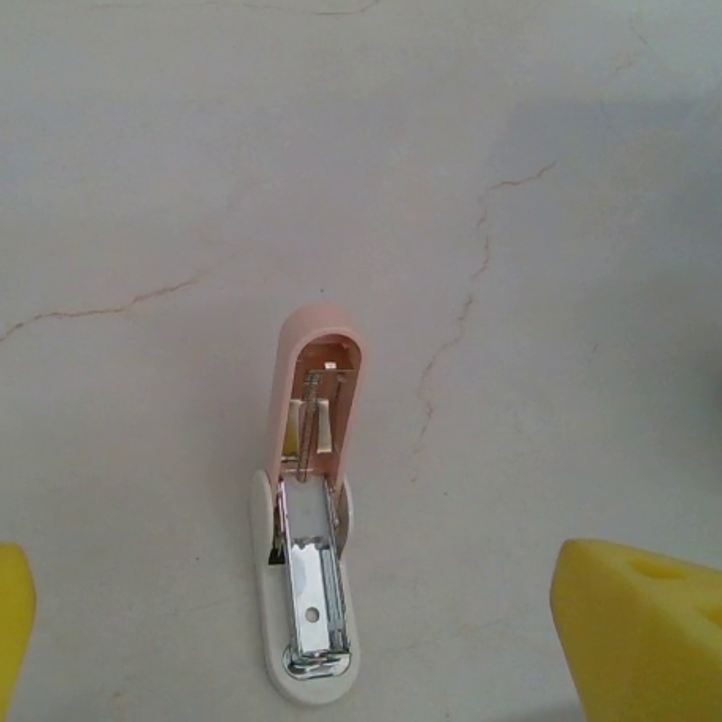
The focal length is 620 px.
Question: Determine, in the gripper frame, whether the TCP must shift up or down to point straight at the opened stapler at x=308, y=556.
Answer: Down.

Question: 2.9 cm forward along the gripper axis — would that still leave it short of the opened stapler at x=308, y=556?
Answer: Yes.

